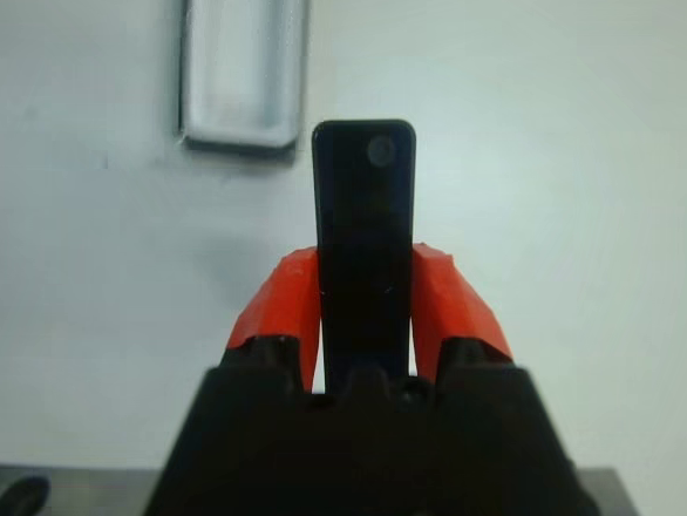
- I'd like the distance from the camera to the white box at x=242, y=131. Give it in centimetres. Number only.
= 14.7
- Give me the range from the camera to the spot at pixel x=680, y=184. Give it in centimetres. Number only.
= 22.7
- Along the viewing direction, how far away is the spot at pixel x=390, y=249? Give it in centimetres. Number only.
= 10.9
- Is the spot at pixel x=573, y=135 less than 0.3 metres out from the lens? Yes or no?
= yes
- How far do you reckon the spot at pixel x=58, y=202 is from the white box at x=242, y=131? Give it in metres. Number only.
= 0.082
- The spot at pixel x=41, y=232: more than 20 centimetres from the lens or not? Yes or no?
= no
